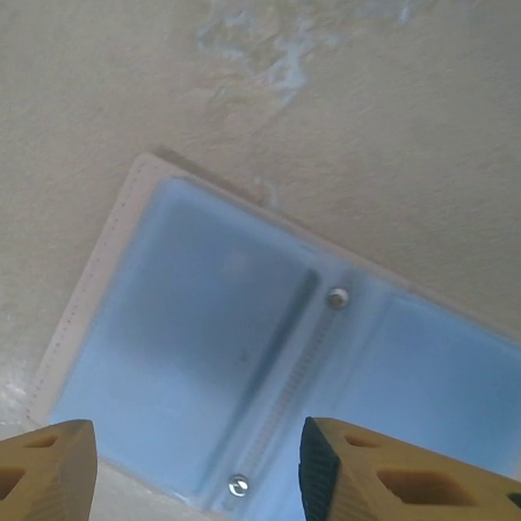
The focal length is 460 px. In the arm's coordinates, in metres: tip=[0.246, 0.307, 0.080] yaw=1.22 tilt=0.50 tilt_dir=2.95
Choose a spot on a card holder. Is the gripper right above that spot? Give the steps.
Card holder: pixel (294, 360)
Spot straight below the gripper: (218, 379)
Offset right in the image: about 0.025 m
Offset up in the image: about 0.006 m
Image right, in the arm's axes = (cos(yaw), sin(yaw)) = (cos(1.22), sin(1.22)) = (0.344, 0.939)
Image up, in the arm's axes = (-sin(yaw), cos(yaw)) = (-0.939, 0.344)
Move = offset right * image right + offset up * image up = 0.025 * (0.344, 0.939) + 0.006 * (-0.939, 0.344) = (0.003, 0.026) m
Goal = tip + move = (0.246, 0.307) + (0.003, 0.026) = (0.249, 0.333) m
Distance to move = sqrt(0.003^2 + 0.026^2) = 0.026 m
Lined up (within 0.02 m)? 0.026 >= 0.02, so no
